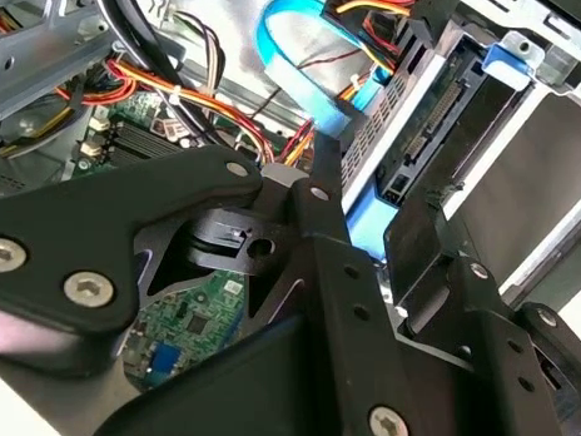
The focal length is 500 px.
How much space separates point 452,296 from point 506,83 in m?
0.10

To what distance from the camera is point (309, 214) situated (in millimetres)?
106

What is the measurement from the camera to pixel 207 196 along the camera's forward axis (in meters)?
0.10

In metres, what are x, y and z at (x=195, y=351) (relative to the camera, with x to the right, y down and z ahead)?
(-0.086, 0.122, 0.462)

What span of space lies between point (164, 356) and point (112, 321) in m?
0.42

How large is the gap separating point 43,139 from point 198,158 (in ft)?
0.94

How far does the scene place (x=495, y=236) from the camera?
0.895 feet

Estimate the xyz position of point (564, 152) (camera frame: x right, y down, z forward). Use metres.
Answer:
(0.138, -0.033, 0.237)

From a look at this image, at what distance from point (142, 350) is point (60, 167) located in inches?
7.02

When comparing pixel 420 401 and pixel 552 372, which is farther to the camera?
pixel 552 372

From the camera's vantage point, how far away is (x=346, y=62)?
1.089ft

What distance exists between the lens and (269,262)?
0.364 feet

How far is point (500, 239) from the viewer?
26.5cm

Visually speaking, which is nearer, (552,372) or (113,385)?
(113,385)

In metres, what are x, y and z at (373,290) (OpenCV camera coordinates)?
(0.015, 0.013, 0.087)

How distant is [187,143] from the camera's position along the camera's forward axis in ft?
1.12

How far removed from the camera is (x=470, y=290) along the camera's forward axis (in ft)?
0.36

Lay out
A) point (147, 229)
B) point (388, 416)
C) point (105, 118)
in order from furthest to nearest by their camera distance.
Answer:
1. point (105, 118)
2. point (147, 229)
3. point (388, 416)

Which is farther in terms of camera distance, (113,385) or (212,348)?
(212,348)

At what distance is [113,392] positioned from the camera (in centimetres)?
6.7

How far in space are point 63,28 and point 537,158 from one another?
0.833 feet

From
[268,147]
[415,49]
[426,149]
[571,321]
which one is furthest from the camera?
[571,321]
